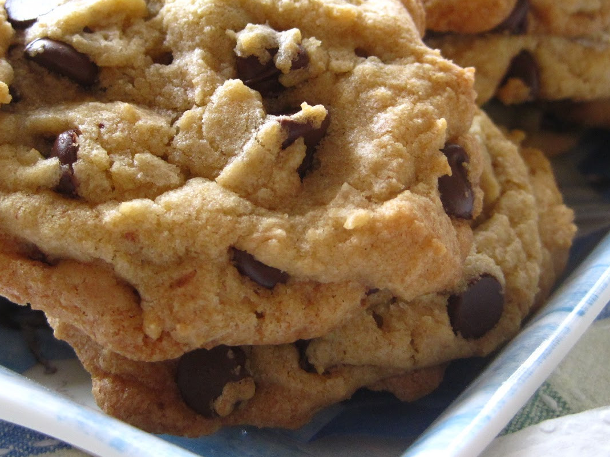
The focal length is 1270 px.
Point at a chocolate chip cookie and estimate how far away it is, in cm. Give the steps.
Location: (372, 333)
Opposite edges: (124, 420), (573, 227)
Span in the image = √((573 − 124)² + (420 − 227)²) = 489 px
Real span ≈ 7.3 cm
Distance = focal length × real span ÷ span in the image = 1270 × 7.3 ÷ 489 = 19.0 cm
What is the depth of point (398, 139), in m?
0.183
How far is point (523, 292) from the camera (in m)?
0.196
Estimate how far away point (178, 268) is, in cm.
17.6
